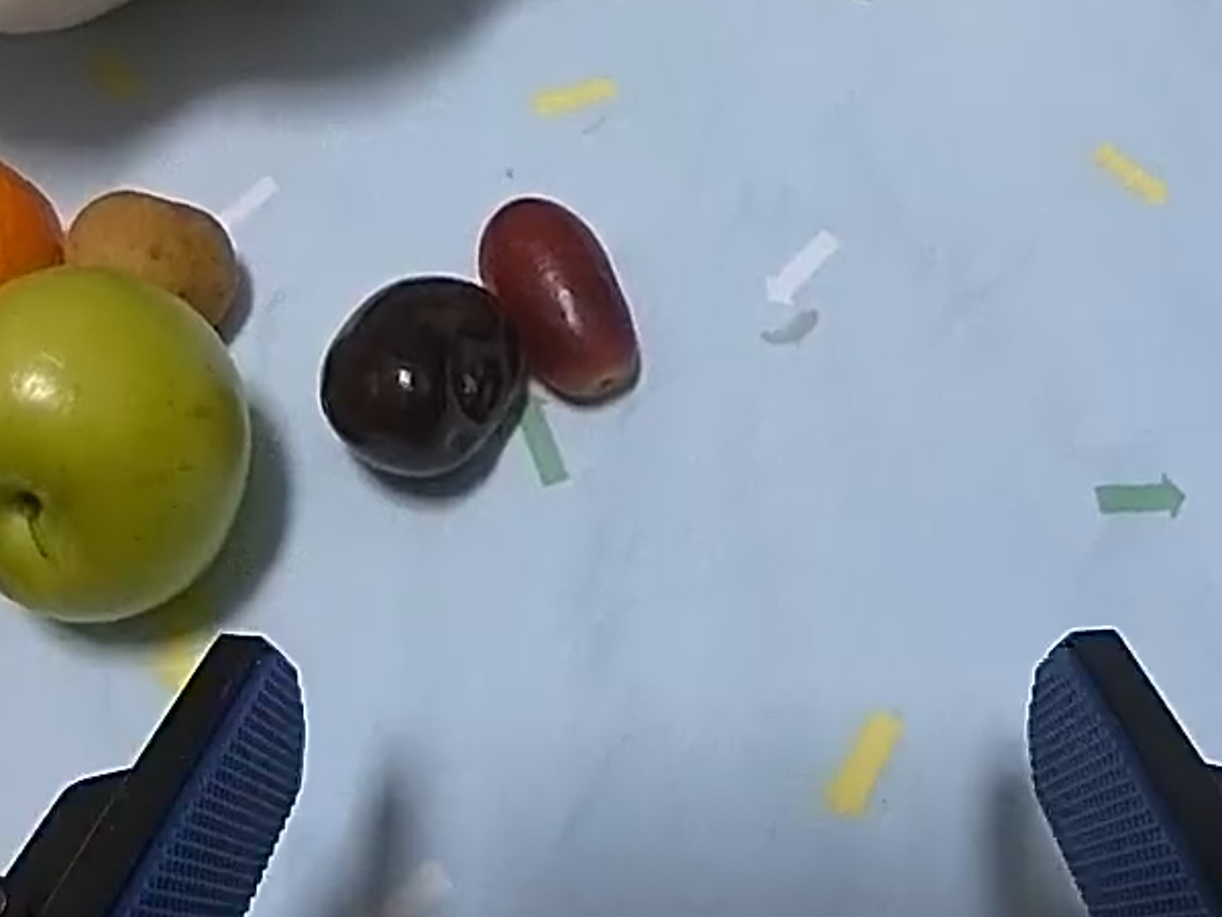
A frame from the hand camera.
Question: width of the dark plum at <424, 361> in inches? A rough figure will do.
Answer: 1 inch

Question: Length of the straight line joining the small tan fruit at <163, 243> and the dark plum at <424, 361> in inches? A rough figure will do.
Answer: 2 inches

